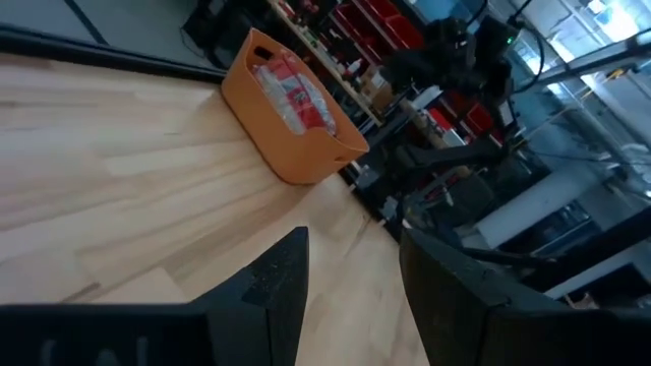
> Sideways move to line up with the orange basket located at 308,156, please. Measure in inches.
It's 1.6in left.
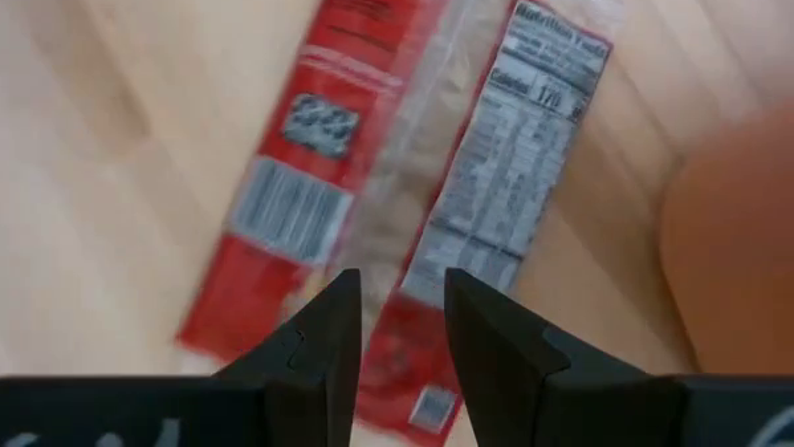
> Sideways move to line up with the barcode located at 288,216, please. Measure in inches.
It's 1.5in left.
